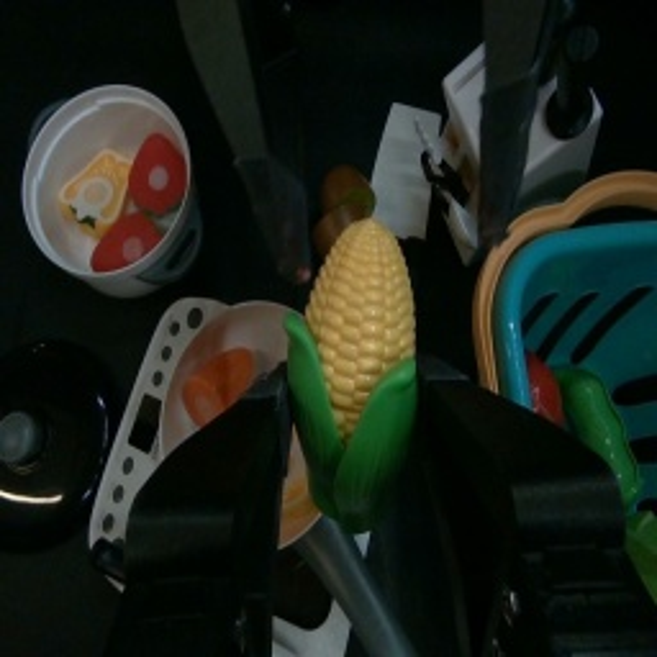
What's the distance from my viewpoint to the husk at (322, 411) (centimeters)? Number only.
11.0
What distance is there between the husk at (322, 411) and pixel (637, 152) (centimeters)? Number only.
42.2
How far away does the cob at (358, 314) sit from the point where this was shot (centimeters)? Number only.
10.8
